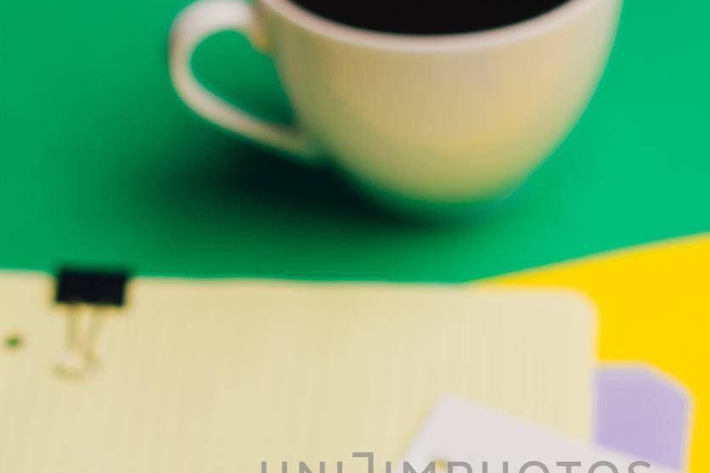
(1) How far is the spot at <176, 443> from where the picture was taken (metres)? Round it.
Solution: The spot at <176, 443> sits about 0.49 m away.
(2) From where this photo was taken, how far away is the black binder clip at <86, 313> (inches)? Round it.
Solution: That's 20 in.
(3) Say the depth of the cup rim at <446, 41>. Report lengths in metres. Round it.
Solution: Approximately 0.47 m.
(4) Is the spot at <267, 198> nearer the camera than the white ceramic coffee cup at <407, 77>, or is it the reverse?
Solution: The nearer one is the white ceramic coffee cup at <407, 77>.
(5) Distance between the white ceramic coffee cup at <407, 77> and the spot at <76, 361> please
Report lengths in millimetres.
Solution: About 109 mm.
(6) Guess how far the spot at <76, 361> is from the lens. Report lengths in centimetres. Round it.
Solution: It's 51 cm away.
